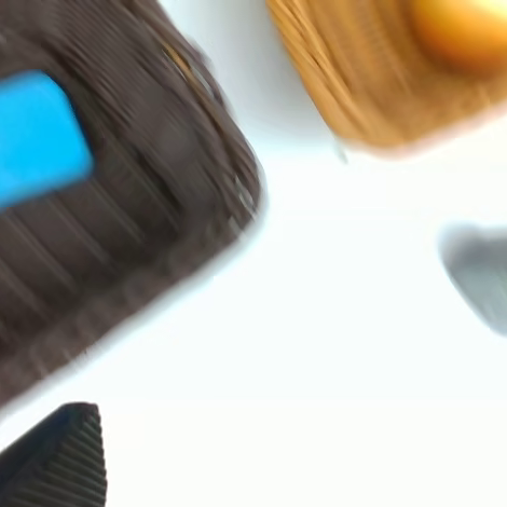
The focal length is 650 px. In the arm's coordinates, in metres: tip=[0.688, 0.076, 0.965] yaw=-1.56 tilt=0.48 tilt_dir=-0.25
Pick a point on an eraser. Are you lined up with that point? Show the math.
Eraser: at (3, 147)
Where the gripper would land: (237, 346)
Offset right in the picture ~ -0.106 m
Offset up in the picture ~ 0.093 m
Picture right, in the arm's axes = (cos(yaw), sin(yaw)) = (cos(-1.56), sin(-1.56)) = (0.011, -1.000)
Picture up, in the arm's axes = (-sin(yaw), cos(yaw)) = (1.000, 0.011)
Move = offset right * picture right + offset up * picture up = -0.106 * (0.011, -1.000) + 0.093 * (1.000, 0.011) = (0.092, 0.107) m
New position = tip + move = (0.688, 0.076) + (0.092, 0.107) = (0.780, 0.183) m
Length of the move = sqrt(0.092**2 + 0.107**2) = 0.141 m
Lined up (within 0.02 m)? 0.141 >= 0.02, so no
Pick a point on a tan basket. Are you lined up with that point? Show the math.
Tan basket: at (358, 85)
Where the gripper would land: (237, 346)
Offset right in the picture ~ 0.061 m
Offset up in the picture ~ 0.133 m
Picture right, in the arm's axes = (cos(yaw), sin(yaw)) = (cos(-1.56), sin(-1.56)) = (0.011, -1.000)
Picture up, in the arm's axes = (-sin(yaw), cos(yaw)) = (1.000, 0.011)
Move = offset right * picture right + offset up * picture up = 0.061 * (0.011, -1.000) + 0.133 * (1.000, 0.011) = (0.134, -0.060) m
New position = tip + move = (0.688, 0.076) + (0.134, -0.060) = (0.822, 0.016) m
Length of the move = sqrt(0.134**2 + (-0.060)**2) = 0.147 m
Lined up (within 0.02 m)? 0.147 >= 0.02, so no
